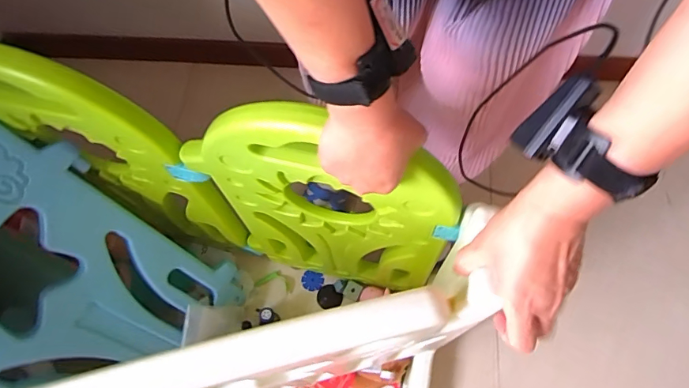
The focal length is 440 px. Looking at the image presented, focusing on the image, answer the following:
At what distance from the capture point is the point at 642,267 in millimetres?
985

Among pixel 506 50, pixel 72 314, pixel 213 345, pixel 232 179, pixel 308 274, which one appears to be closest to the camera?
pixel 213 345

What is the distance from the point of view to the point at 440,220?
54.1cm

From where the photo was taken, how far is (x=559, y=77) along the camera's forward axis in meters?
0.634

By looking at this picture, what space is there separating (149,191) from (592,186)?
0.665 m

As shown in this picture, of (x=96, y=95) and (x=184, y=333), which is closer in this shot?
(x=96, y=95)

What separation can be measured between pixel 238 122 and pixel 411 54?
19.7 centimetres

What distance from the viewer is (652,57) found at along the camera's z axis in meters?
0.261

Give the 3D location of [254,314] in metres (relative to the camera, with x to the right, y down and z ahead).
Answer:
(-0.185, 0.249, 0.915)

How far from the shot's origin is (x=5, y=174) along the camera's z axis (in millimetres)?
609

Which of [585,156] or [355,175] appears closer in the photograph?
[585,156]

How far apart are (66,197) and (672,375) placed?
45.21 inches

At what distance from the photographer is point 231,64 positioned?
127.8 centimetres

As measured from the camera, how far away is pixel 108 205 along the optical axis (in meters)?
0.721

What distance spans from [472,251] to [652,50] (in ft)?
0.659

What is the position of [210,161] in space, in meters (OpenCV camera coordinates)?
(-0.166, -0.040, 0.552)

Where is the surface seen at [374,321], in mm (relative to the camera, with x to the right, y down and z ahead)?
(26, 111, 386)

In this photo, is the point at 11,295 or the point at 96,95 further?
the point at 11,295

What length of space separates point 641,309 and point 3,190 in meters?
1.186

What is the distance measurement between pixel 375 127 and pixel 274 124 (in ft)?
0.405

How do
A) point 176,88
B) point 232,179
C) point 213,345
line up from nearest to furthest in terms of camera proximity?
point 213,345
point 232,179
point 176,88

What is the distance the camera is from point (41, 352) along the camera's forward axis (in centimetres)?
65.7

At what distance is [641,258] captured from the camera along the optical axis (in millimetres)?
992
